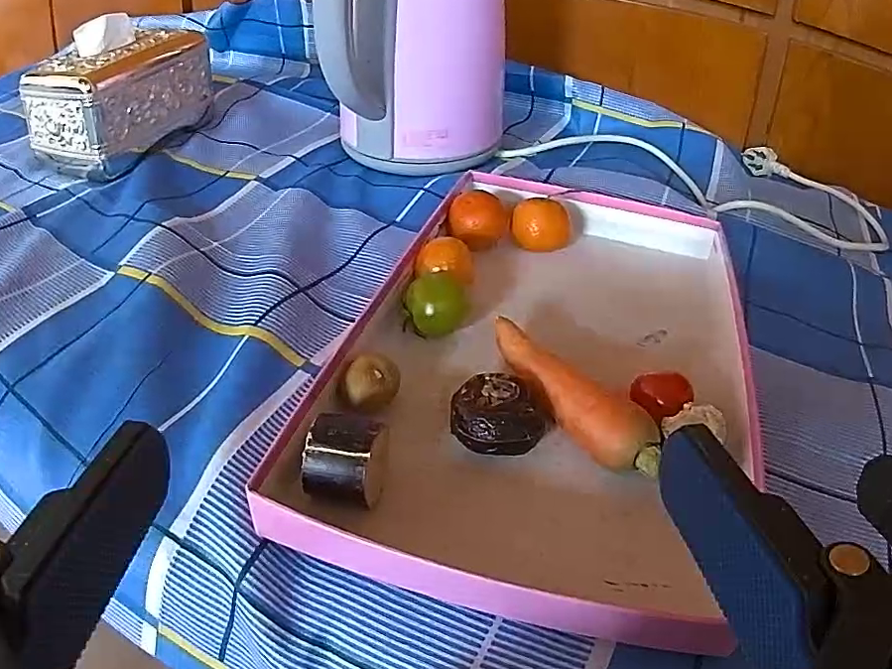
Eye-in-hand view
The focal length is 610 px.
Is it accurate to tell a viewer of this photo that the green tomato at (436,305) sits on the right side of the carrot?
no
Is the silver tissue box at (116,99) less or more of a hazard to an arm working on the left side of the view than to one on the right?
more
If a lidar swept both from the same distance, which of the silver tissue box at (116,99) or the dark round fruit at (500,414) would it hit with more beams?
the silver tissue box
If a short strip of tape had to go all the way around its width, which is it less likely to reach around, the green tomato at (436,305) or the silver tissue box at (116,99)?
the silver tissue box
Which vertical edge of the frame is not the closest one to the silver tissue box at (116,99), left or right?
right
Subtracting the camera distance of the pink kettle from that of the kiwi, is the result negative or positive?
negative
